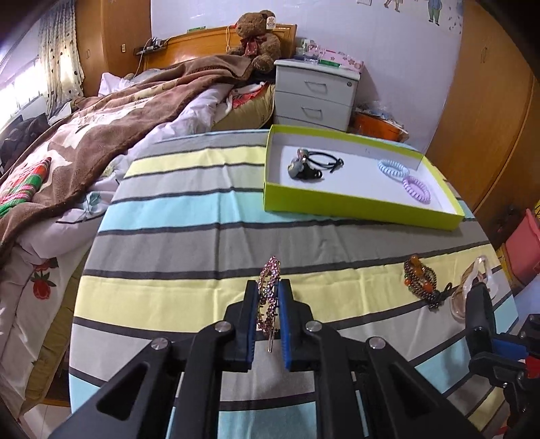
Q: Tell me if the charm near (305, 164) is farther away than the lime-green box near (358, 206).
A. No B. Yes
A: B.
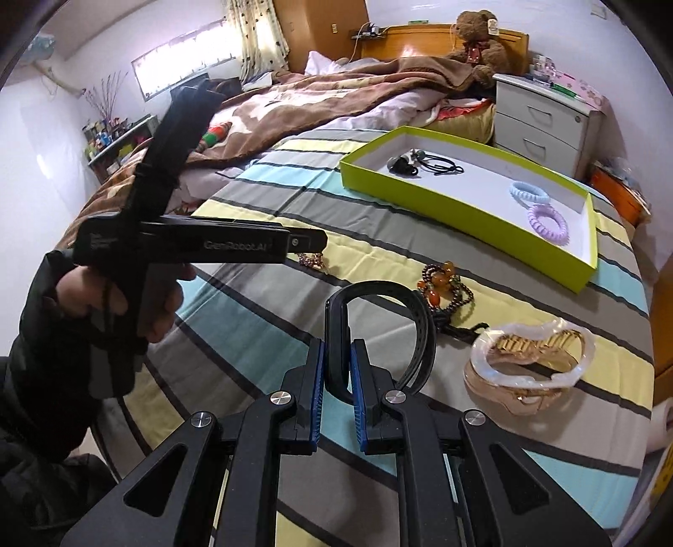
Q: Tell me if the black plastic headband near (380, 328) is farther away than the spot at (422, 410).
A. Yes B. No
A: A.
